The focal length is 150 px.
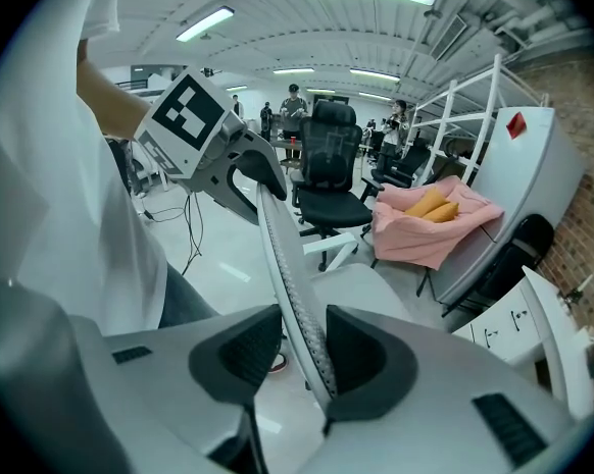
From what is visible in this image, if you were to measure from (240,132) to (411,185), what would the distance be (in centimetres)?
244.4

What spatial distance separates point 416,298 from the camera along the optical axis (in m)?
1.000

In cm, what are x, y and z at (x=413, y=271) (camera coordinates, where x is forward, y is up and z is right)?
(119.9, -33.2, 107.3)

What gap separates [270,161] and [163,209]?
7.791ft

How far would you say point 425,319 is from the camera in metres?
0.862

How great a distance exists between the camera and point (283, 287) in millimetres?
115

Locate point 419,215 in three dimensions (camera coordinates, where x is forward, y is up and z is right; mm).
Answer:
(940, 152, 903)

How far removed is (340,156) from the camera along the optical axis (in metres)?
1.141

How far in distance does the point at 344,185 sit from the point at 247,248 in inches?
40.03

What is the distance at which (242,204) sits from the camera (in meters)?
0.185

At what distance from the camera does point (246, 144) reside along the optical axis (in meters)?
0.173

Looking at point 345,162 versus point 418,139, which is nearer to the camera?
point 345,162

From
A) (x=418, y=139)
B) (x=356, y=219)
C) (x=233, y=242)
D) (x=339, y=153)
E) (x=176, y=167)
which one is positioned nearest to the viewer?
(x=176, y=167)

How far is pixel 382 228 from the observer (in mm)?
888

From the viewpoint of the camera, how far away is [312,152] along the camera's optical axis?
110.8cm

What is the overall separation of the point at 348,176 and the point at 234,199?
1271mm

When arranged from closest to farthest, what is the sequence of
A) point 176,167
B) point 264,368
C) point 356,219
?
point 264,368, point 176,167, point 356,219

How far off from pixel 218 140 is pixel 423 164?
2593 mm

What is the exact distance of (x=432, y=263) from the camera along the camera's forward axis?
828 mm

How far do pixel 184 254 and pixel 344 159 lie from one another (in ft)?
5.284

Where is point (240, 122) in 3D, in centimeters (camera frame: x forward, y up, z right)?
(13.8, 12.1, -6.2)

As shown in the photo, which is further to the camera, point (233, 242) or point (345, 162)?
point (233, 242)

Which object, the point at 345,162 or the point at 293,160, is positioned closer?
the point at 345,162
